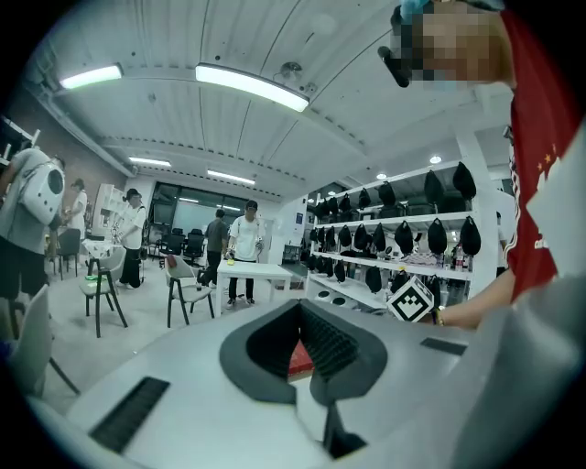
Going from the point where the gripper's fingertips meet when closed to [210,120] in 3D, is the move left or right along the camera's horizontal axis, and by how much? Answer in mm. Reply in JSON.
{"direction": "left", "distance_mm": 1431}

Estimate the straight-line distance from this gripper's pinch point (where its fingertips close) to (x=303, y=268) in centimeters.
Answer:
472.0

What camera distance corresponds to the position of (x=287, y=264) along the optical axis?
200.00 inches

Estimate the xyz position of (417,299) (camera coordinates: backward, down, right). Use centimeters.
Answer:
(-18.7, 12.0, 21.9)

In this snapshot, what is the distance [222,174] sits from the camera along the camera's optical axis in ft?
9.937

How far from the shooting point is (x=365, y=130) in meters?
1.696

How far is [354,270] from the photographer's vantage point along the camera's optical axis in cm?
364.7

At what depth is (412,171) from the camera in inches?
38.95

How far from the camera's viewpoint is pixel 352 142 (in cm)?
186.3

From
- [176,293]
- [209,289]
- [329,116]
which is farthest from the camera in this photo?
[329,116]

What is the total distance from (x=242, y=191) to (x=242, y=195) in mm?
132

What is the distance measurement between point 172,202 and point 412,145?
6.176 meters

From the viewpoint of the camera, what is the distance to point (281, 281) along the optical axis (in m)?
3.348

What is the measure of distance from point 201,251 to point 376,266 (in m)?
4.324

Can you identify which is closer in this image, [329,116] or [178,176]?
[329,116]

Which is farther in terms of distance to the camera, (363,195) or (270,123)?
(270,123)

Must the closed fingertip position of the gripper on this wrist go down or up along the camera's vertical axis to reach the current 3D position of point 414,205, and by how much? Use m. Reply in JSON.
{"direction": "up", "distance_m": 0.327}

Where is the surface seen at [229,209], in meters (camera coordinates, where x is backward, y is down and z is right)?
(-4.340, -0.785, -2.219)

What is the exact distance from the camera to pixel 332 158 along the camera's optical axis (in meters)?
2.567

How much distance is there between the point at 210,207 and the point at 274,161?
268.6 centimetres

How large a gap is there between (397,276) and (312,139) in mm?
2368

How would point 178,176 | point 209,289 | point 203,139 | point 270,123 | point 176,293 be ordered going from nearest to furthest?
point 176,293 → point 209,289 → point 270,123 → point 203,139 → point 178,176

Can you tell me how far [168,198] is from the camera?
11.517 ft

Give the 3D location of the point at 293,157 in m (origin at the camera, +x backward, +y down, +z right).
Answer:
(-2.731, -1.614, -0.045)

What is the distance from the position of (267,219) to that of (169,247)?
10.600 feet

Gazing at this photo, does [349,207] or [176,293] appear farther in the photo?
[349,207]

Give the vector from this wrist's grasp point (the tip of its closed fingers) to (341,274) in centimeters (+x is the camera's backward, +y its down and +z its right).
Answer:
(-142.6, 43.6, 53.5)
